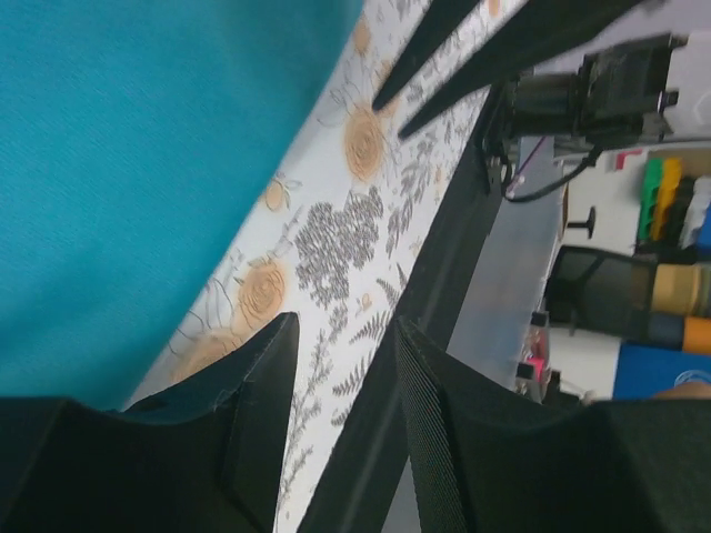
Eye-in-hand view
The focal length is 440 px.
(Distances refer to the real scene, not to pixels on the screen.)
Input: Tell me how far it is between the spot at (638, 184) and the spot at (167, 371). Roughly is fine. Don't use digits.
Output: Three hundred thirty-four centimetres.
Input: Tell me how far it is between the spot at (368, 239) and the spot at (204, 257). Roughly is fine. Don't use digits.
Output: Twelve centimetres.
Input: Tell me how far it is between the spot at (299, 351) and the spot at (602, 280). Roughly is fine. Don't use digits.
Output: Two hundred forty-seven centimetres.
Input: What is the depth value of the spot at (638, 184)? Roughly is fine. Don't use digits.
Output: Two hundred seventy-nine centimetres.
